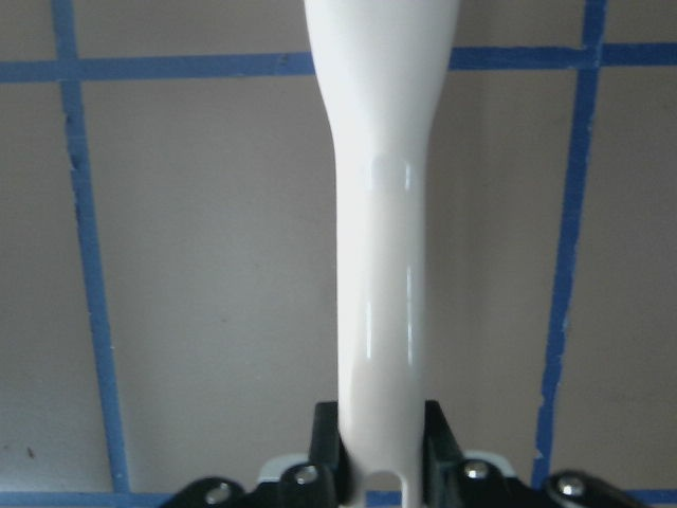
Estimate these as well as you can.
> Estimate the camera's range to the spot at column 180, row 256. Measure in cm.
I'd estimate 24.9 cm.
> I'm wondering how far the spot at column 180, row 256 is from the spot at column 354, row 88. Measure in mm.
My estimate is 157 mm.
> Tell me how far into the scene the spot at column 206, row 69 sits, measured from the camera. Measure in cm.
I'd estimate 22.6 cm.
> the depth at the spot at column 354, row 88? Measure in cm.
12.6 cm or so.
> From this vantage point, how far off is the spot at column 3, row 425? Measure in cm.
Roughly 27.7 cm from the viewpoint.
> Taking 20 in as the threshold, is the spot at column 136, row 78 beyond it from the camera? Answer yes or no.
no
